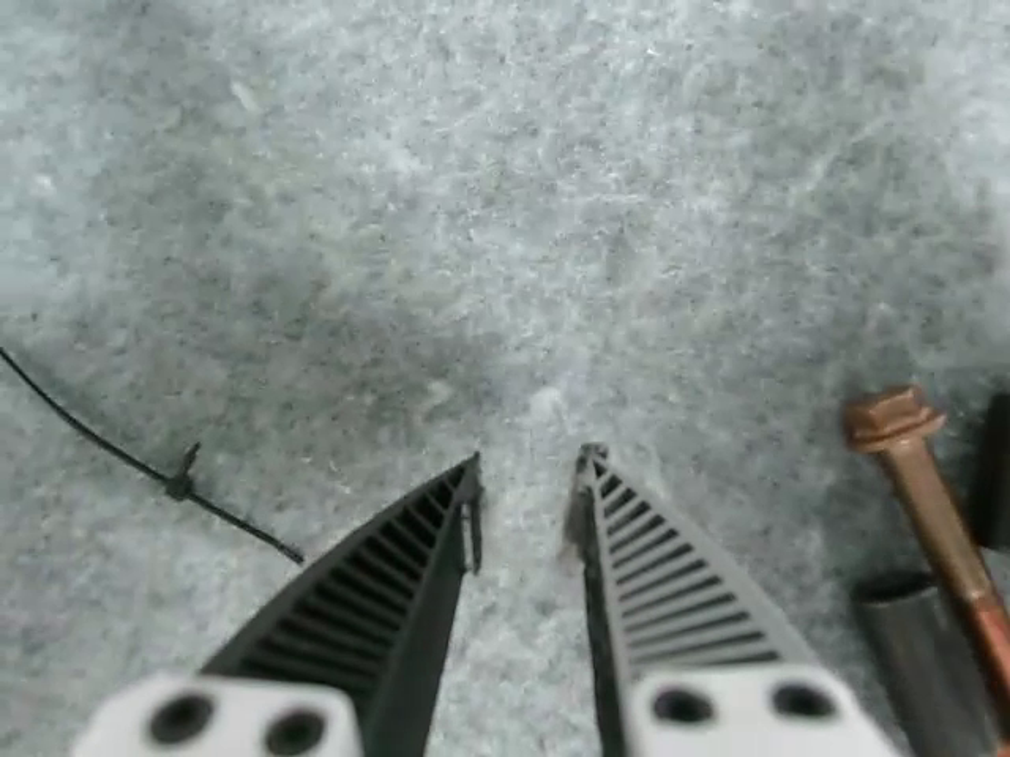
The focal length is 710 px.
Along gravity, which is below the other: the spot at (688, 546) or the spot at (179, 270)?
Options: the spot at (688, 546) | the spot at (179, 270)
the spot at (179, 270)
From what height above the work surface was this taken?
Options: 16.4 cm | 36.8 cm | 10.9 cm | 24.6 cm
16.4 cm
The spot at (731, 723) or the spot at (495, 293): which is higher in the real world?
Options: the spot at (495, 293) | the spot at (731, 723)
the spot at (731, 723)
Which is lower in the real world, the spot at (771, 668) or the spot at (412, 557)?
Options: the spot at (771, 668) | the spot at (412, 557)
the spot at (412, 557)
